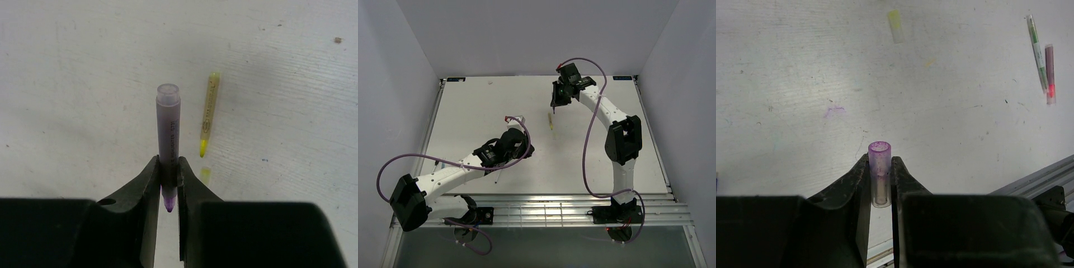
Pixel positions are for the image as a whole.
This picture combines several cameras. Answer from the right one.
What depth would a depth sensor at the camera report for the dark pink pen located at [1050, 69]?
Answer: 17.3 inches from the camera.
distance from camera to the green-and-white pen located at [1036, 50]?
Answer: It's about 16.6 inches away.
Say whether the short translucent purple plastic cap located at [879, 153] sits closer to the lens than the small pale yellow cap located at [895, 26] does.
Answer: Yes
